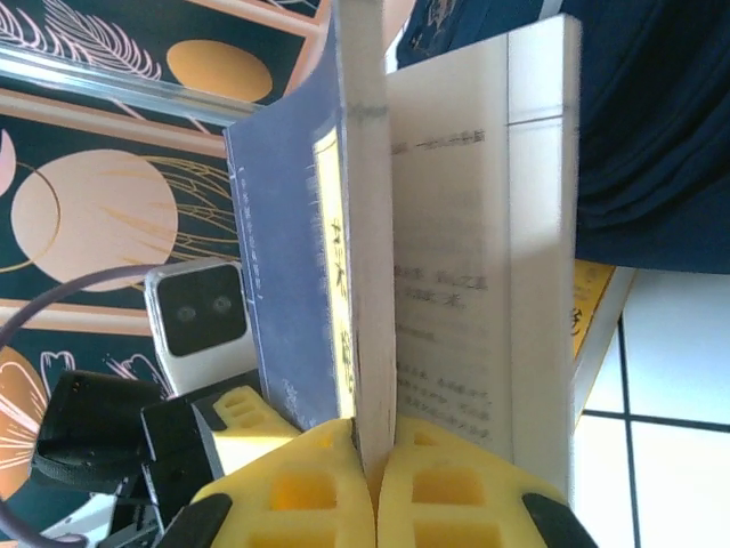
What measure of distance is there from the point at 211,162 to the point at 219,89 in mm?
135

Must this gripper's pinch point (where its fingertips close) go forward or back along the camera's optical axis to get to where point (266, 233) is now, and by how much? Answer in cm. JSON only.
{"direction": "forward", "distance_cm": 5.4}

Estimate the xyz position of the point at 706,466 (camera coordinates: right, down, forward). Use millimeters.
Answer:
(165, 90, 215)

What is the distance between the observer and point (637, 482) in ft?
0.807

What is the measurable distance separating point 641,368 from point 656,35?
171 millimetres

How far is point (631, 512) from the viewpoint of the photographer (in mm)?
248

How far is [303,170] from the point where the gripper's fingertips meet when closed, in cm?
6.5

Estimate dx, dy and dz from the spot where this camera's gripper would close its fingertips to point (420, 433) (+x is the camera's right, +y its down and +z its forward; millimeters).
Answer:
(8, -7, -12)

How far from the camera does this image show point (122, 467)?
0.866 ft

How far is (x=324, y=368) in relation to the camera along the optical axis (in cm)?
12.8

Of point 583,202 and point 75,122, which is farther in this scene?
point 75,122

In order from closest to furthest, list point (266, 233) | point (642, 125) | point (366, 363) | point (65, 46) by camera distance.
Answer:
point (366, 363)
point (266, 233)
point (642, 125)
point (65, 46)

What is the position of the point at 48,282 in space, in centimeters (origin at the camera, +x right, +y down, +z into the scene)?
(-51.7, 0.6, 73.0)

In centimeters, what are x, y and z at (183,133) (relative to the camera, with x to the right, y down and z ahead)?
(-34.7, -27.8, 85.6)

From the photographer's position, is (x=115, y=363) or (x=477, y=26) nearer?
(x=477, y=26)

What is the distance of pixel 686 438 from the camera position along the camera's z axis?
22.5 cm

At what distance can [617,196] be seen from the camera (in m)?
0.197

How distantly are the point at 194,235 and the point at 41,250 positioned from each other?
0.787 feet

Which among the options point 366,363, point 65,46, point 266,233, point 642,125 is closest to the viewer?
point 366,363

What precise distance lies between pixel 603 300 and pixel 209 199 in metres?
0.750

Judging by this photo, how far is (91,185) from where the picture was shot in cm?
78.1

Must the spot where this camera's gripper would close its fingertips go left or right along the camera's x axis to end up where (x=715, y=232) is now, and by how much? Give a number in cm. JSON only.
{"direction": "right", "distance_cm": 13.2}

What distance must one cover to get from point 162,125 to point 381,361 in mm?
917

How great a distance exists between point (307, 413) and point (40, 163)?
842 mm

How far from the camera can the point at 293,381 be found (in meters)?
0.154

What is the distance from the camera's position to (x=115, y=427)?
25.9 centimetres
